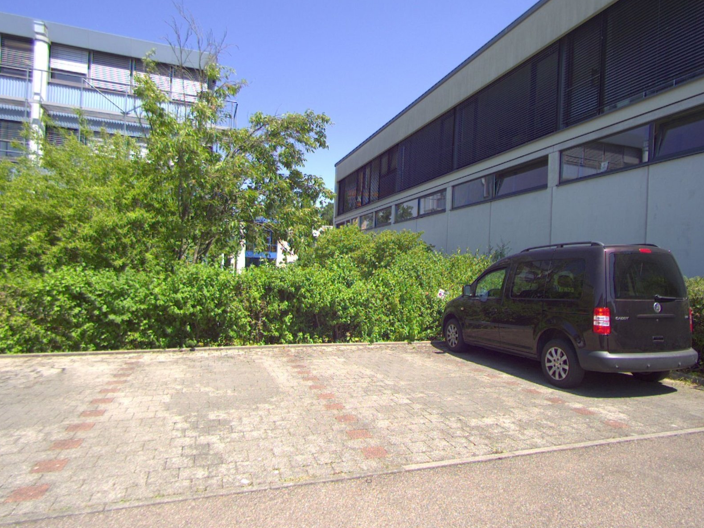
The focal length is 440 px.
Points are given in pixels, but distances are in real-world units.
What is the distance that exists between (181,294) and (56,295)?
188 cm

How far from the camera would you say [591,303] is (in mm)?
5320

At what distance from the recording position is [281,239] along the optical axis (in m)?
11.0

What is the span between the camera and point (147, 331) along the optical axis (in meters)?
7.65

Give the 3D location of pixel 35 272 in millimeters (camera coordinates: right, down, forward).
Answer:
(-5259, 137, 7357)

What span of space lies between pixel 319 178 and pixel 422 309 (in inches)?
189

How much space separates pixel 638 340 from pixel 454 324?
329 cm

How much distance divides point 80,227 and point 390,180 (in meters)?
18.0

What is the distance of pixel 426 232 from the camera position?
19599 mm

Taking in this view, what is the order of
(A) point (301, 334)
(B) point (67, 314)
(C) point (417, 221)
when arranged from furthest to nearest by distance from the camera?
1. (C) point (417, 221)
2. (A) point (301, 334)
3. (B) point (67, 314)

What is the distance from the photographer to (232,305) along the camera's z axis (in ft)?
26.3

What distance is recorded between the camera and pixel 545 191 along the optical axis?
41.6ft

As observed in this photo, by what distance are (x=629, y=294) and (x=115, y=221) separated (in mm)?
8140

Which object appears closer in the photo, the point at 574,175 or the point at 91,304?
the point at 91,304

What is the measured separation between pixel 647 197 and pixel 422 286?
17.5ft

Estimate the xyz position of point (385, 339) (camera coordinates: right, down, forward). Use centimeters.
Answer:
(67, 144, 871)

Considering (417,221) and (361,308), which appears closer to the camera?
(361,308)

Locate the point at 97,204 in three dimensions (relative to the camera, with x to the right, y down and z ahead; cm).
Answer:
(-494, -112, 860)

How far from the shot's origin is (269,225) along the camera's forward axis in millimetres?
10839

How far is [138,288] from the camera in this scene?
7.54 metres

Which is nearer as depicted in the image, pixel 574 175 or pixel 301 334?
pixel 301 334

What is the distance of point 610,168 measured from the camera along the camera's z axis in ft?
34.6

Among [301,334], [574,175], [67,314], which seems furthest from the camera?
[574,175]
